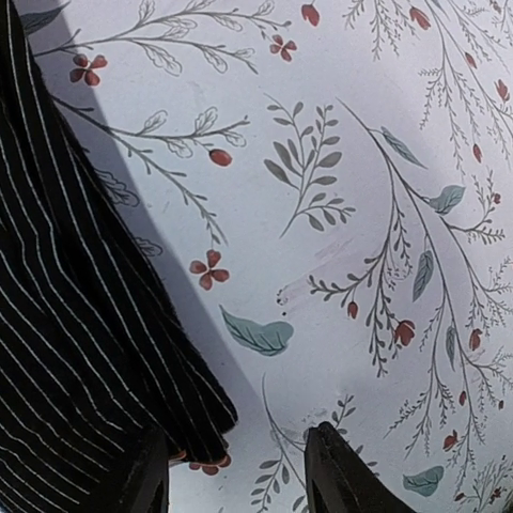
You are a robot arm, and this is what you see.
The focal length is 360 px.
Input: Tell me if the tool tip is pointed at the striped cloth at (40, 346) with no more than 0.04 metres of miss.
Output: No
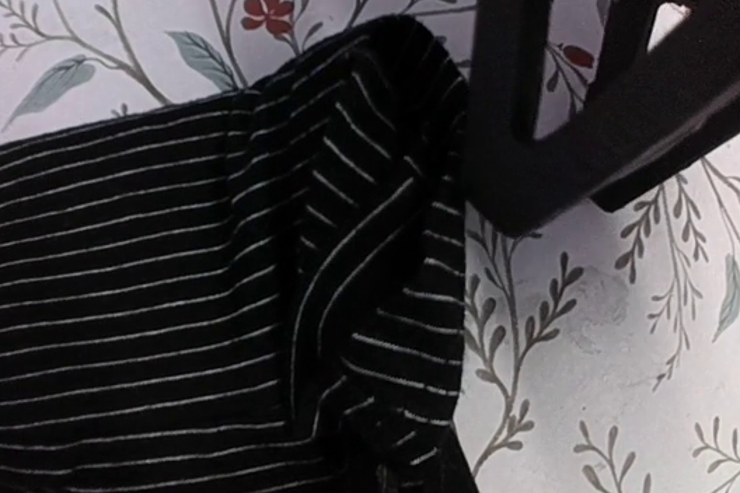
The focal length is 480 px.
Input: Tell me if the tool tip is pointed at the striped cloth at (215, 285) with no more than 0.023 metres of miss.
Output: No
